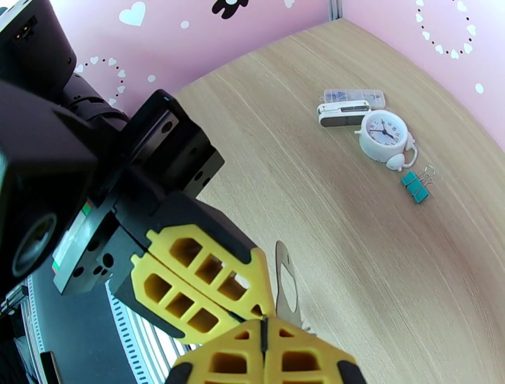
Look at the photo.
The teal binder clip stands 2.0cm high.
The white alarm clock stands 4.1cm high.
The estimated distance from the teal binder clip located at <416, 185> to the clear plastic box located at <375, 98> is 20.2cm.
